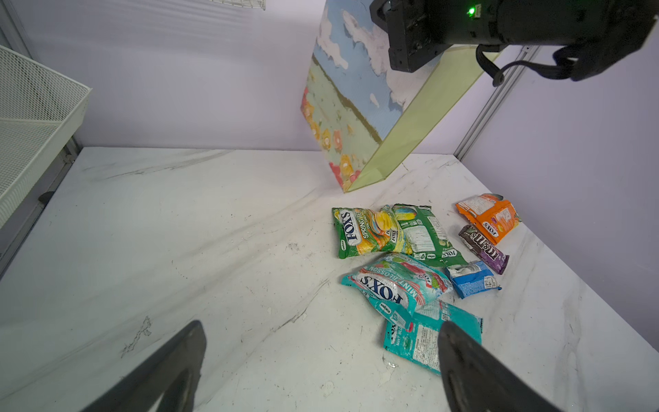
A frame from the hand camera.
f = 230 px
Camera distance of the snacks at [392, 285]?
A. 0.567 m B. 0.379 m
B.
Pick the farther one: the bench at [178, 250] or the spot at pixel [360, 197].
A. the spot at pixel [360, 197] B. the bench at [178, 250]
A.
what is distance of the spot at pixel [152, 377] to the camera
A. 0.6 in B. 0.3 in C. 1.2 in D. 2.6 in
D.
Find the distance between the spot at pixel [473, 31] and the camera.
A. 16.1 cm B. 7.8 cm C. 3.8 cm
A.
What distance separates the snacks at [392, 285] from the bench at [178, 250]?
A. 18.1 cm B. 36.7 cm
B.
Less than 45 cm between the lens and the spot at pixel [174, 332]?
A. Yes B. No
A.
